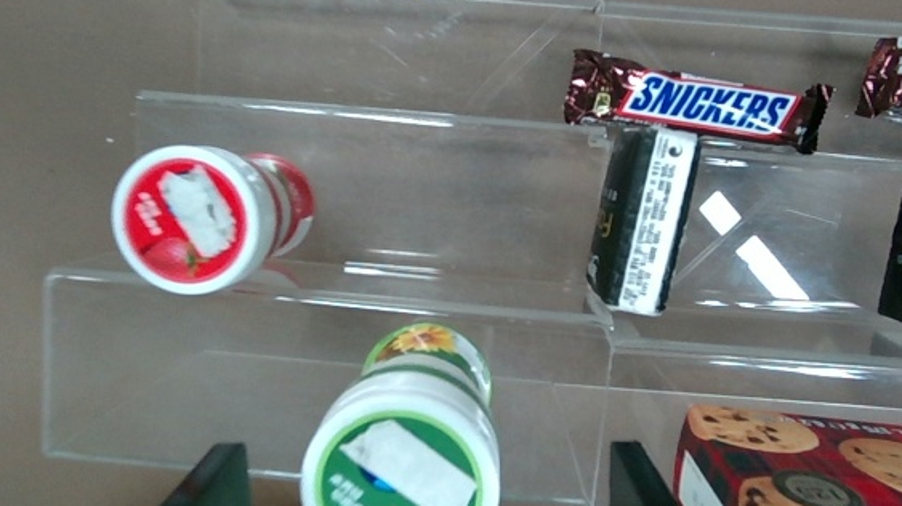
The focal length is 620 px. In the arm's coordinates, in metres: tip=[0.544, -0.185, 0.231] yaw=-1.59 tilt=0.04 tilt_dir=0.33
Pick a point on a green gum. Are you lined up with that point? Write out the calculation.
Green gum: at (401, 476)
Spot straight below the gripper: (434, 436)
Gap right in the picture ~ -0.009 m
Gap up in the picture ~ -0.011 m
Picture right, in the arm's axes = (cos(yaw), sin(yaw)) = (cos(-1.59), sin(-1.59)) = (-0.019, -1.000)
Picture up, in the arm's axes = (-sin(yaw), cos(yaw)) = (1.000, -0.019)
Move = gap right * picture right + gap up * picture up = -0.009 * (-0.019, -1.000) + (-0.011) * (1.000, -0.019) = (-0.011, 0.009) m
Target = tip + move = (0.544, -0.185) + (-0.011, 0.009) = (0.533, -0.176) m
Distance to move = sqrt((-0.011)**2 + 0.009**2) = 0.014 m
Lined up (within 0.02 m)? 0.014 < 0.02, so yes
